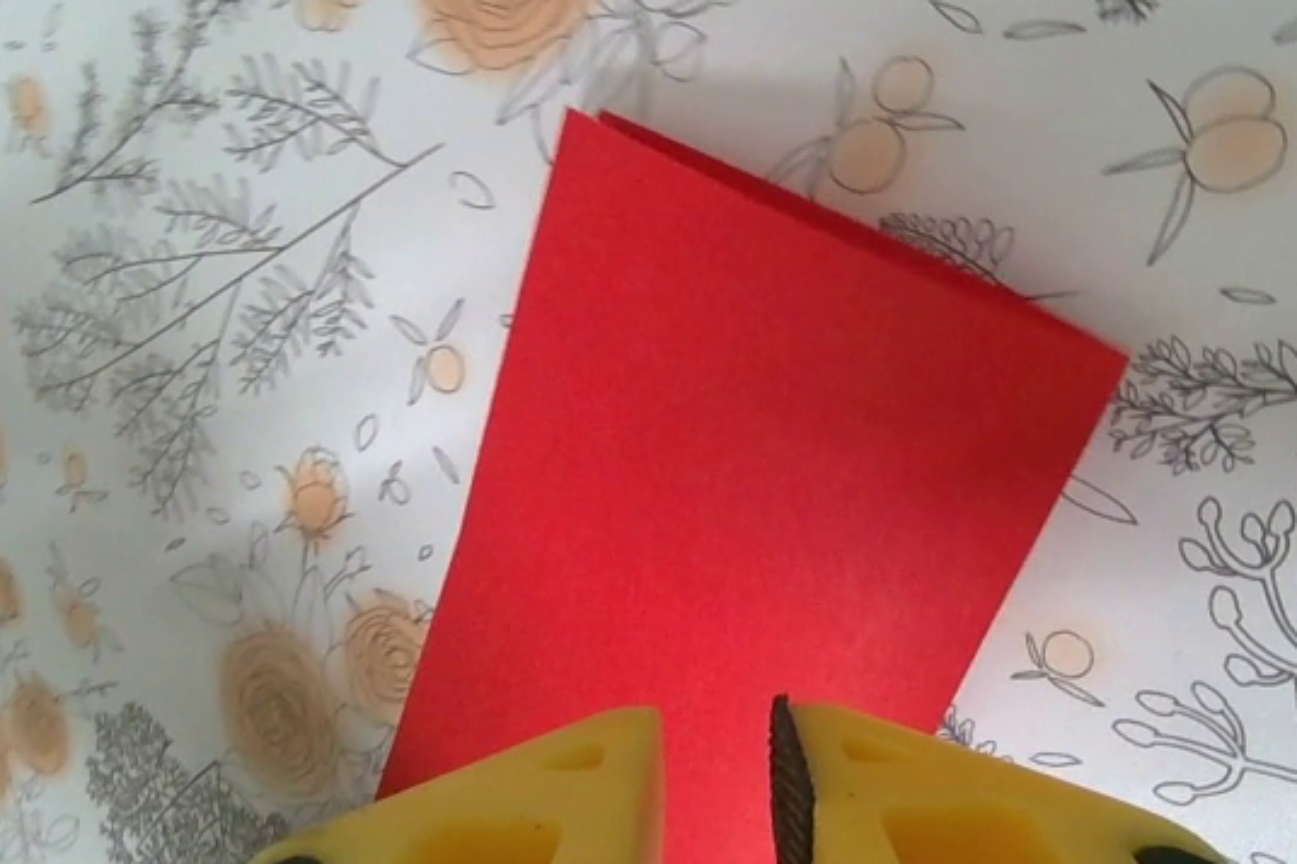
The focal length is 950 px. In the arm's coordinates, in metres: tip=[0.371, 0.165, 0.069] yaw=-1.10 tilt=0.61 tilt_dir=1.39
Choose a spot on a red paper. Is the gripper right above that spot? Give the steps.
Red paper: pixel (782, 446)
Spot straight below the gripper: (895, 599)
Gap right in the picture ≈ -0.018 m
Gap up in the picture ≈ 0.022 m
Picture right, in the arm's axes = (cos(yaw), sin(yaw)) = (cos(-1.10), sin(-1.10)) = (0.454, -0.891)
Picture up, in the arm's axes = (-sin(yaw), cos(yaw)) = (0.891, 0.454)
Move = gap right × picture right + gap up × picture up = -0.018 × (0.454, -0.891) + 0.022 × (0.891, 0.454) = (0.011, 0.026) m
Goal = tip + move = (0.371, 0.165) + (0.011, 0.026) = (0.382, 0.191) m
Length of the move = √(0.011² + 0.026²) = 0.028 m
Lined up (within 0.02 m)? 0.028 ≥ 0.02, so no
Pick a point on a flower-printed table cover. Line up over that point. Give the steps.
Flower-printed table cover: pixel (1143, 61)
Spot straight below the gripper: (895, 599)
Gap right in the picture ≈ 0.032 m
Gap up in the picture ≈ 0.074 m
Picture right, in the arm's axes = (cos(yaw), sin(yaw)) = (cos(-1.10), sin(-1.10)) = (0.454, -0.891)
Picture up, in the arm's axes = (-sin(yaw), cos(yaw)) = (0.891, 0.454)
Move = gap right × picture right + gap up × picture up = 0.032 × (0.454, -0.891) + 0.074 × (0.891, 0.454) = (0.080, 0.005) m
Goal = tip + move = (0.371, 0.165) + (0.080, 0.005) = (0.451, 0.170) m
Length of the move = √(0.080² + 0.005²) = 0.080 m
Lined up already (within 0.02 m)? 0.080 ≥ 0.02, so no
